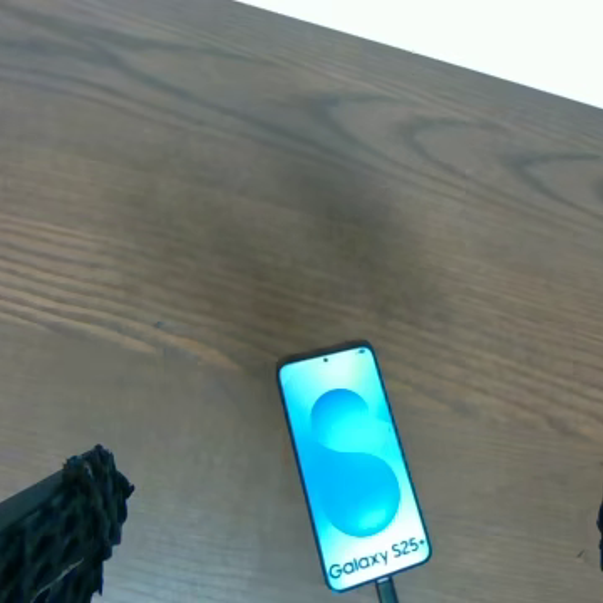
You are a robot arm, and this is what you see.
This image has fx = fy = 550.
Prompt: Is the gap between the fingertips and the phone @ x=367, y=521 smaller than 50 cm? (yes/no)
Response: yes

